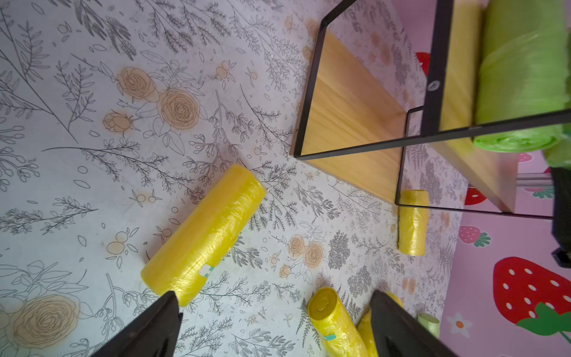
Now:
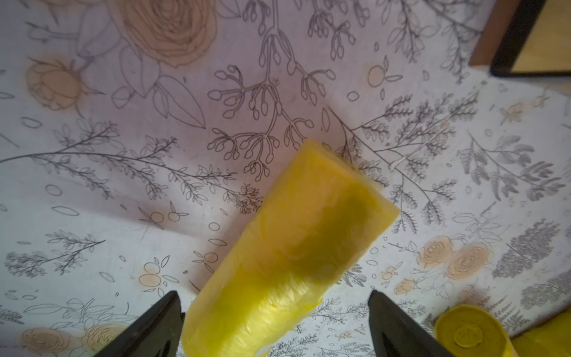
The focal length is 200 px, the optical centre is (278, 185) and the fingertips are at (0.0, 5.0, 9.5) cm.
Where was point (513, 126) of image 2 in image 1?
[311, 181]
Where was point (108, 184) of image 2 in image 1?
[120, 172]
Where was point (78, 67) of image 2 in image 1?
[133, 119]
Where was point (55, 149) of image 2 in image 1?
[99, 148]
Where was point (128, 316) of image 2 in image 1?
[79, 285]
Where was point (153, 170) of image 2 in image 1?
[150, 169]
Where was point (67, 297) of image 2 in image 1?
[32, 259]
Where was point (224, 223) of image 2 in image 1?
[181, 208]
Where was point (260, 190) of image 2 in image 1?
[205, 191]
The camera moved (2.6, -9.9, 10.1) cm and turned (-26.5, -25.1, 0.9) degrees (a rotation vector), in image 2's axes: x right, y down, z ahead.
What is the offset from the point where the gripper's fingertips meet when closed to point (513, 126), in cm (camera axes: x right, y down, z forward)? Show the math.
Match in image 1: (311, 181)
Lens distortion: small
Without the rotation = (311, 181) rotated by (26.5, 25.1, -0.9) degrees = (430, 64)
Shift in x = 430 - 513 = -83 px
Pixels from centre = 430 - 278 = 152 px
Depth = (focal length * move right - pixels from centre * move ahead) / shift = (200 * 2.6 - 152 * 10.1) / (-83) = (520 - 1535.2) / (-83) = -1015.2 / (-83) = 12.2 cm
Right of the camera ≈ 14.4 cm
Down from the camera ≈ -3.4 cm
Offset = (right, down, depth) - fingertips = (14.4, -3.4, 12.2) - (0.0, 5.0, 9.5) = (14.4, -8.4, 2.7) cm
Would closing now pinch that exact spot? no
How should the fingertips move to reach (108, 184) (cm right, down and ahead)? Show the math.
Match in image 1: (120, 172)
Lens distortion: small
Without the rotation = (120, 172) rotated by (26.5, 25.1, -0.9) degrees = (220, 84)
Shift in x = 220 - 108 = 112 px
Pixels from centre = 220 - 278 = -58 px
Depth = (focal length * move right - pixels from centre * move ahead) / shift = (200 * 2.6 - (-58) * 10.1) / 112 = (520 - (-585.8)) / 112 = 1105.8 / 112 = 9.9 cm
Right of the camera = (x - centre x) * depth / focal length = (108 - 278) * 9.9 / 200 = -8.4 cm
Down from the camera = (y - centre y) * depth / focal length = (184 - 185) * 9.9 / 200 = 0.0 cm
Offset = (right, down, depth) - fingertips = (-8.4, 0.0, 9.9) - (0.0, 5.0, 9.5) = (-8.4, -5.0, 0.4) cm
Would closing now pinch that exact spot? no
